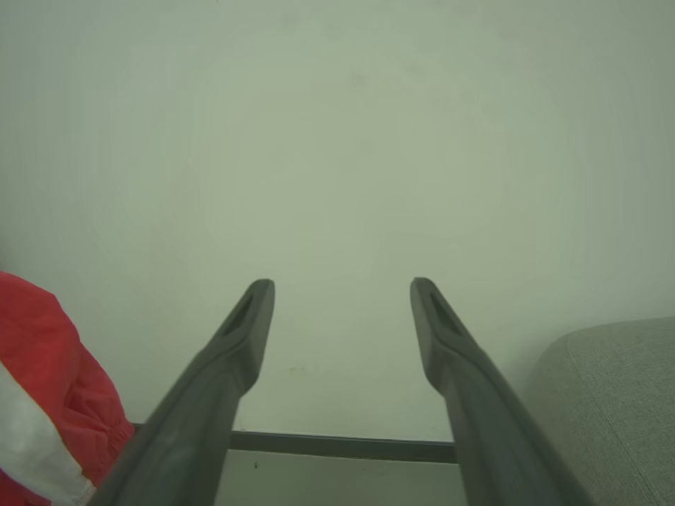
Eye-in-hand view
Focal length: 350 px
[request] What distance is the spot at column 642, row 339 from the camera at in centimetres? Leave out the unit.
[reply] 34.8
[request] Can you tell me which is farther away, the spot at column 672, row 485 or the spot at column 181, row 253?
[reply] spot at column 181, row 253
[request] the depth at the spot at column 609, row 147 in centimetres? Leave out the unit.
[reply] 39.9
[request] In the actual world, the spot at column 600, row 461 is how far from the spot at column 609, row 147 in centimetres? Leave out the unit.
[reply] 34.8
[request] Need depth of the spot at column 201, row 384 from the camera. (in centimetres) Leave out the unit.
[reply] 7.5
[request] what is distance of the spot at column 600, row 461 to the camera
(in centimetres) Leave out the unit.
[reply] 26.8
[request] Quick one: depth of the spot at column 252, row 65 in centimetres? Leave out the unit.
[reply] 47.7
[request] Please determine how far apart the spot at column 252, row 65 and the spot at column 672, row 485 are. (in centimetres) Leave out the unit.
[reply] 60.3
